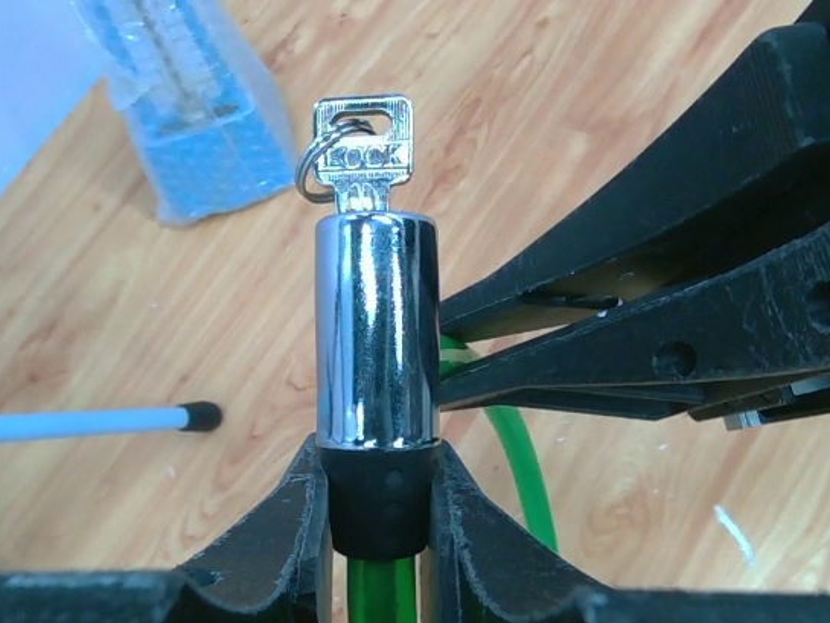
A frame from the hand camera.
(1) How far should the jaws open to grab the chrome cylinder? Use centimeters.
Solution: 2.0 cm
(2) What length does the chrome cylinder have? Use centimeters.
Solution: 3.8 cm
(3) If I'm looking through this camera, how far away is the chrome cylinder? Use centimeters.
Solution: 10.7 cm
